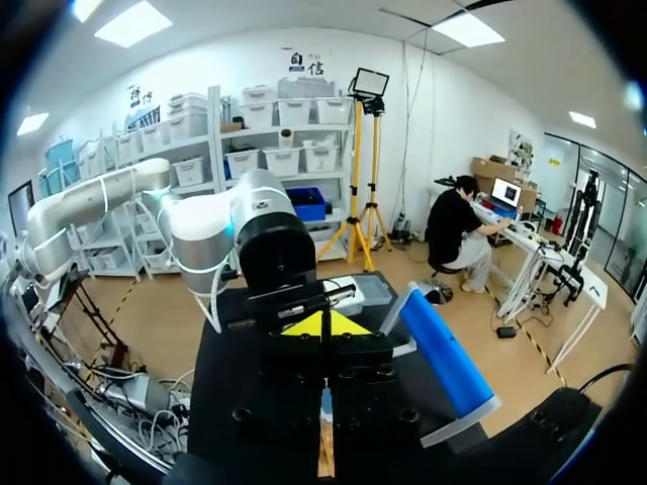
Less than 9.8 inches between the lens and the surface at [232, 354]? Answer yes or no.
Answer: No
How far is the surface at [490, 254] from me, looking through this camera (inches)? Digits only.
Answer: 59
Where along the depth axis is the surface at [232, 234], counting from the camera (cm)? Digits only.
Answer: 32
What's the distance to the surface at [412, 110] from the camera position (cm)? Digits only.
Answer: 211
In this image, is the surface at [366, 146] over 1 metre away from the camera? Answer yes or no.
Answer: Yes
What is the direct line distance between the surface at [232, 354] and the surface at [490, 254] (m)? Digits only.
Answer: 1.99
